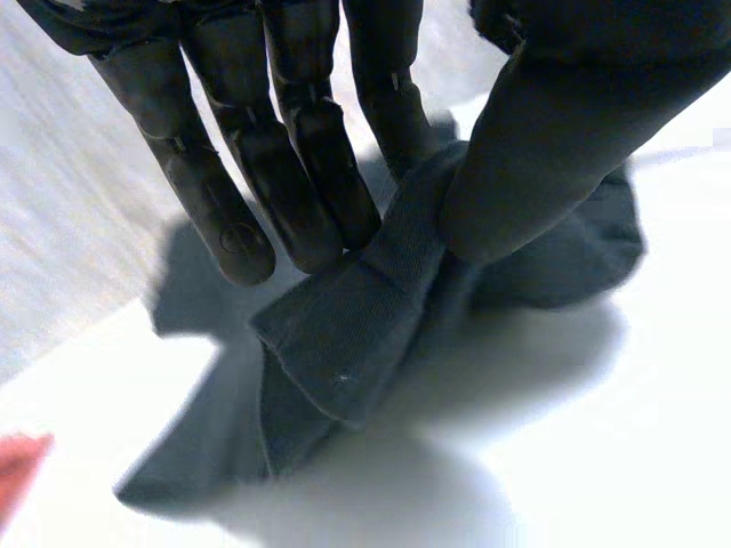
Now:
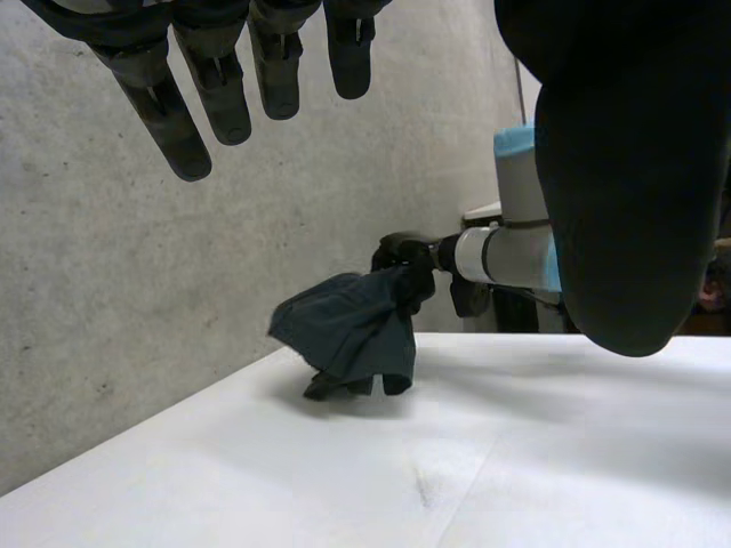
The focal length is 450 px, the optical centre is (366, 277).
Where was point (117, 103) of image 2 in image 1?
out of view
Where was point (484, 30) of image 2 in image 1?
out of view
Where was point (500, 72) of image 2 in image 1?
out of view
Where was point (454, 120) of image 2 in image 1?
out of view
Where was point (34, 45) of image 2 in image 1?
out of view
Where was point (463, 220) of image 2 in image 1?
out of view
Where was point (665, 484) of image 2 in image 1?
out of view
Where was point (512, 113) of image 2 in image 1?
out of view
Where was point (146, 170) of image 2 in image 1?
out of view
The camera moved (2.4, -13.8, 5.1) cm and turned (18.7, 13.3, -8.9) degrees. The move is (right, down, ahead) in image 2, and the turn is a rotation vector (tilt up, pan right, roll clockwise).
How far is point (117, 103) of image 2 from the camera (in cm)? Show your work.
Match in image 1: out of view, so can't triangulate
Depth ≈ 70.2 cm
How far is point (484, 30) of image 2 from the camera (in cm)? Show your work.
Match in image 1: out of view, so can't triangulate
Depth ≈ 213.6 cm
